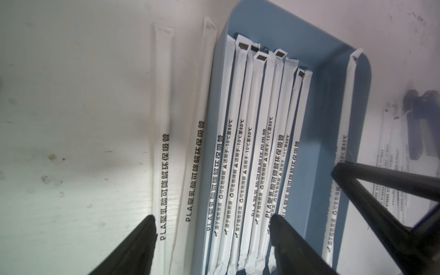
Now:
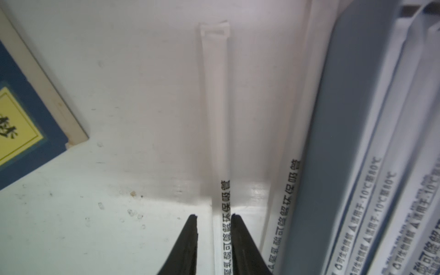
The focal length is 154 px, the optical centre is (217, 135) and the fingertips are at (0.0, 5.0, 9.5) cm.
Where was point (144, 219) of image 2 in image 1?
[63, 185]
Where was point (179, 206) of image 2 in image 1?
[107, 167]
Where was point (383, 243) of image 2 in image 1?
[251, 172]
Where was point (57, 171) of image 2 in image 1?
out of view
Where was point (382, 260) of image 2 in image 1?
[253, 184]
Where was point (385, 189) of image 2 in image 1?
[248, 137]
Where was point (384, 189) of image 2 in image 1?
[248, 138]
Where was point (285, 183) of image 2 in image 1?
[196, 138]
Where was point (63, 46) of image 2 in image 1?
out of view
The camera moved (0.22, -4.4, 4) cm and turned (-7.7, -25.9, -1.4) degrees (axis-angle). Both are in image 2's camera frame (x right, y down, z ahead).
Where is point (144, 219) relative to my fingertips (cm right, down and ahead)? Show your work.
Same point in image 1: (63, 185)
Lens distortion: small
Corrected for the turn = (63, 185) rotated by (7.7, 25.9, 1.4) degrees = (165, 151)
Parallax in y = 151 − 219 = -68 px
Pixels from centre = 151 − 135 = 16 px
Depth = (focal length × move down − pixels from centre × move ahead) / parallax = (154 × (-4.4) − 16 × 4) / (-68) = (-677.6 − 64) / (-68) = -741.6 / (-68) = 10.9 cm
Right of the camera ≈ -5.2 cm
Down from the camera ≈ 5.6 cm
From the fingertips = (right, down, depth) − fingertips = (-5.2, 5.6, 10.9) − (0.0, 5.0, 9.5) = (-5.2, 0.6, 1.4) cm
Between the fingers? no
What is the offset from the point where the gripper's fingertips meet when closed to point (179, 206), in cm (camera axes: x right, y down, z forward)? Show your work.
Same point in image 1: (107, 167)
Lens distortion: small
Corrected for the turn = (107, 167) rotated by (7.7, 25.9, 1.4) degrees = (191, 140)
Parallax in y = 140 − 206 = -66 px
Pixels from centre = 140 − 135 = 5 px
Depth = (focal length × move down − pixels from centre × move ahead) / parallax = (154 × (-4.4) − 5 × 4) / (-66) = (-677.6 − 20) / (-66) = -697.6 / (-66) = 10.6 cm
Right of the camera ≈ -2.6 cm
Down from the camera ≈ 4.5 cm
From the fingertips = (right, down, depth) − fingertips = (-2.6, 4.5, 10.6) − (0.0, 5.0, 9.5) = (-2.6, -0.5, 1.1) cm
Between the fingers? maybe
